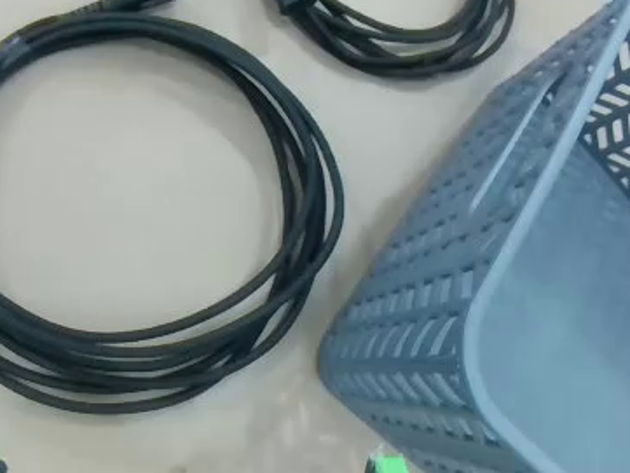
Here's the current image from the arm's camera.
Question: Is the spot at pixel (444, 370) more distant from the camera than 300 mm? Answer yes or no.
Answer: No

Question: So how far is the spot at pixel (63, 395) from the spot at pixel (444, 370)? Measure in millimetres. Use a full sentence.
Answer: Going straight from the spot at pixel (63, 395) to the spot at pixel (444, 370) covers 147 mm.

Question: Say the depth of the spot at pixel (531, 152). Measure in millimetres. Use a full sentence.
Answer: By my estimate, the spot at pixel (531, 152) is 193 mm from the camera.

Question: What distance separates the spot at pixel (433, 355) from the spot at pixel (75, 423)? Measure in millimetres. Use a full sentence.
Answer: The distance of the spot at pixel (433, 355) from the spot at pixel (75, 423) is about 143 mm.

